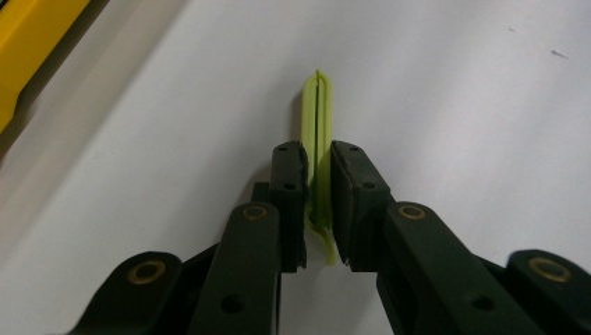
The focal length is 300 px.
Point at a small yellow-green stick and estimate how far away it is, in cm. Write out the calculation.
Location: (317, 110)
Opposite edges: (315, 73), (319, 235)
Size in the image = √((319 − 315)² + (235 − 73)²) = 162 px
Actual size ≈ 5.2 cm
Depth = focal length × actual size ÷ size in the image = 300 × 5.2 ÷ 162 = 9.6 cm
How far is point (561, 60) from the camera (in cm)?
11.6
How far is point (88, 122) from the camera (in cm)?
12.6
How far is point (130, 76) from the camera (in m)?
0.129
